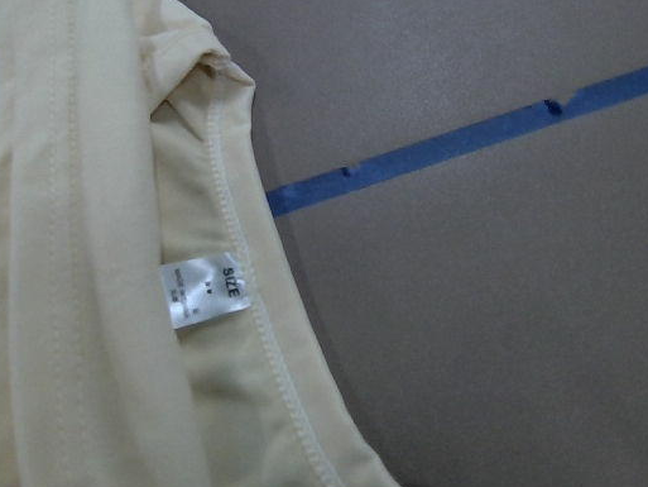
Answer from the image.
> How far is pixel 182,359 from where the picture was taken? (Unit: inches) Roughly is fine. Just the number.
7
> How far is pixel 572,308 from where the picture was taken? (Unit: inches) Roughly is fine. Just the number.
7
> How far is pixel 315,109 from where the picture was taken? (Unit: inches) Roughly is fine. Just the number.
8
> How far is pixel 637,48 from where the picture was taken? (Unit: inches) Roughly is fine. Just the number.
8
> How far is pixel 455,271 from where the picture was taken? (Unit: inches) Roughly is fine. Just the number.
7
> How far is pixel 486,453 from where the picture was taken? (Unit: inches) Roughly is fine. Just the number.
6
